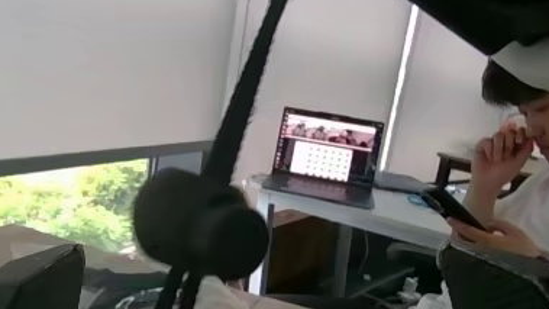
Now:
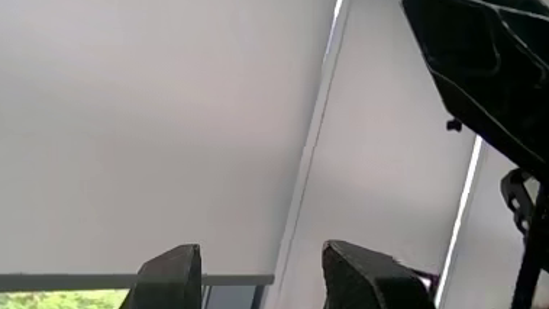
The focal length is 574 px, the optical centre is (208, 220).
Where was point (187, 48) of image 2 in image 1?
out of view
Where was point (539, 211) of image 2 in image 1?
moved
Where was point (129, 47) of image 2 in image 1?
out of view
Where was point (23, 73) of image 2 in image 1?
out of view
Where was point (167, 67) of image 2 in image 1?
out of view
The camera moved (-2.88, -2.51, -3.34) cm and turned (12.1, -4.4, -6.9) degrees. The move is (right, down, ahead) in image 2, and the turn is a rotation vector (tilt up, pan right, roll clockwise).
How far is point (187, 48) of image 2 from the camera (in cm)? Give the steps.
Same point in image 1: out of view, so can't triangulate
Estimated depth ≈ 102.9 cm
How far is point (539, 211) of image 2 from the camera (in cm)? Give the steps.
Same point in image 1: it moved, so can't triangulate
Estimated depth ≈ 14.3 cm
